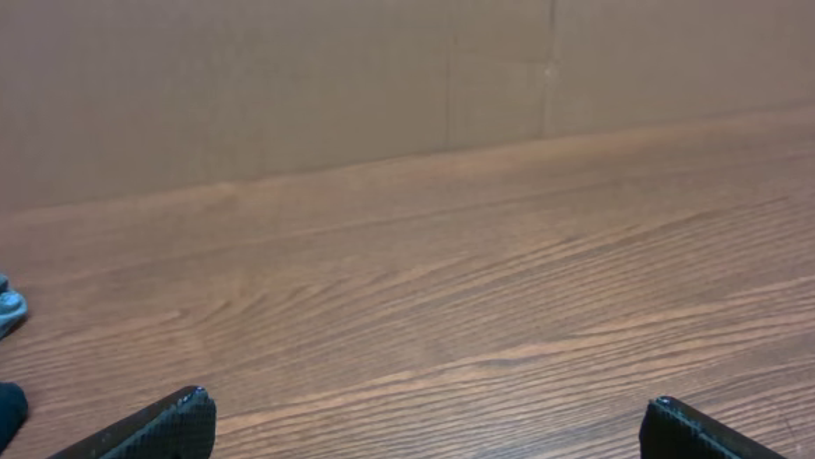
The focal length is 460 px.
<question>From the camera, how far is the bright blue cloth seen at (9, 308)?
Options: 35.3cm | 18.2cm</question>
<answer>35.3cm</answer>
<question>am i left of the bright blue cloth seen at (9, 308)
Options: Yes | No</question>
<answer>No</answer>
